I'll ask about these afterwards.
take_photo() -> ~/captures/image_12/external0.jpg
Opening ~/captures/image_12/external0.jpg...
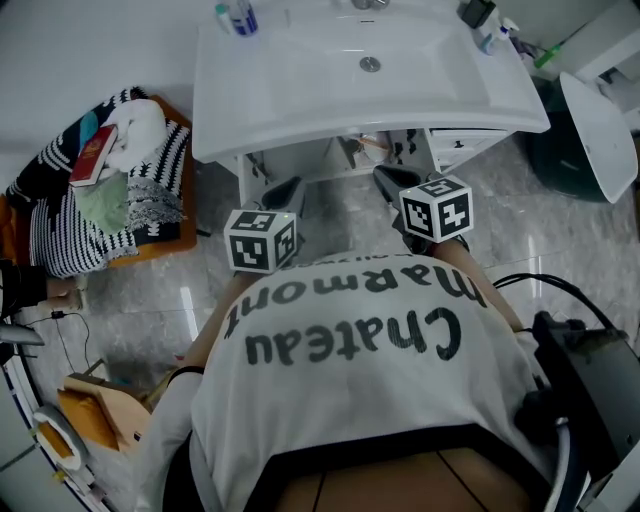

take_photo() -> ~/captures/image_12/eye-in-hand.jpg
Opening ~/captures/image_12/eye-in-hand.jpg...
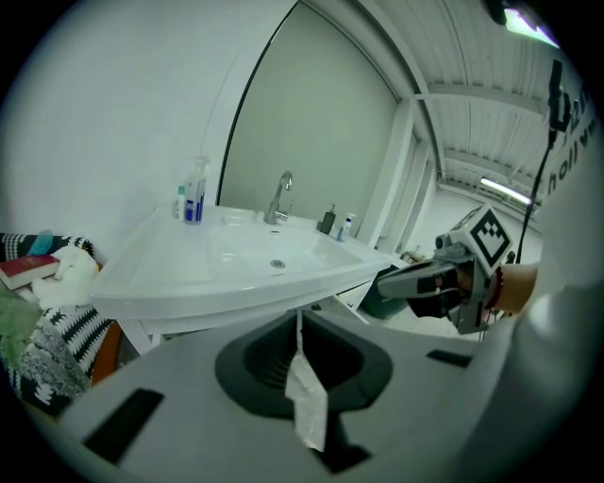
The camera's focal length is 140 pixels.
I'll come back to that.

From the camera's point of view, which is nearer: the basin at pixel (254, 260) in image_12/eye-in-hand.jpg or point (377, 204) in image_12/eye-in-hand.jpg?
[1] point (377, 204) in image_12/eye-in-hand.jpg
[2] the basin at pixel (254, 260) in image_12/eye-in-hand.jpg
2
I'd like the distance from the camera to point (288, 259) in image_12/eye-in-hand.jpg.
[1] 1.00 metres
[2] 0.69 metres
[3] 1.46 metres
2
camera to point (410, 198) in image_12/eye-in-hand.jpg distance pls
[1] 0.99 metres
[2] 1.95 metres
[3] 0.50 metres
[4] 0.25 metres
2
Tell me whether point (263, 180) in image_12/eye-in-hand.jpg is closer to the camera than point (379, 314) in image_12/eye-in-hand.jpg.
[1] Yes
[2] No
1
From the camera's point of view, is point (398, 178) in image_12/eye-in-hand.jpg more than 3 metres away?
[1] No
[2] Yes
1
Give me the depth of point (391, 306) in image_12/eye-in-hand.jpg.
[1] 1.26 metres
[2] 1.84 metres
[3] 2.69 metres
1
